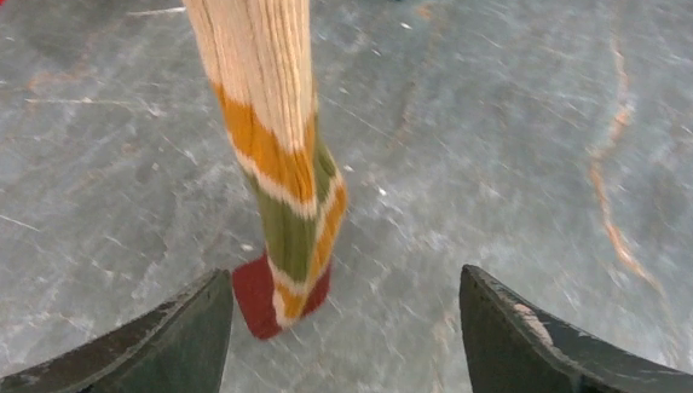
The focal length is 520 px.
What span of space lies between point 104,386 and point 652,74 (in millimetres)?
376

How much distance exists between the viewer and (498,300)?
0.114m

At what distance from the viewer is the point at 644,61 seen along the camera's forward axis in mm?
351

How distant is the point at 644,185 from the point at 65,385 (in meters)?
0.312

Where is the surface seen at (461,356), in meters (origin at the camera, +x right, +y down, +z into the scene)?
(0.055, 0.077, 0.247)

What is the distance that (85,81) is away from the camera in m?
0.327

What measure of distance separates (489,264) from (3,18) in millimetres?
352

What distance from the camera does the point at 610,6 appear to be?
14.85 inches

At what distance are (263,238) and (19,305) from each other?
0.122 m

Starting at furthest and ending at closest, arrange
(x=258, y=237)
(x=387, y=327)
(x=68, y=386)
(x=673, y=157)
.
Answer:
(x=673, y=157) → (x=258, y=237) → (x=387, y=327) → (x=68, y=386)

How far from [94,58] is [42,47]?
0.037 metres

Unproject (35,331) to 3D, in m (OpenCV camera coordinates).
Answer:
(-0.149, 0.065, 0.248)

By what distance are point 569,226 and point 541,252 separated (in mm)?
24

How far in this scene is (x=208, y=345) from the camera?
12.2cm

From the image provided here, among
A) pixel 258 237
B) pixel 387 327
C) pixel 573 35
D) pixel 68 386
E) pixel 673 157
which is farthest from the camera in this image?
pixel 573 35

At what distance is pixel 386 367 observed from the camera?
0.799ft

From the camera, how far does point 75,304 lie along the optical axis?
0.255 metres

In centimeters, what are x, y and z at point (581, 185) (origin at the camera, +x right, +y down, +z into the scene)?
(13.5, -0.6, 29.8)

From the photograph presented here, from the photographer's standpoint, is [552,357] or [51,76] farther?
[51,76]

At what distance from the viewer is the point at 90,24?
13.89 inches

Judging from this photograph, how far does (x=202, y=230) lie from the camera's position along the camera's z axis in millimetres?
278

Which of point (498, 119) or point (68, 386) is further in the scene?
point (498, 119)

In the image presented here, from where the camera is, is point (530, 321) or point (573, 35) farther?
point (573, 35)
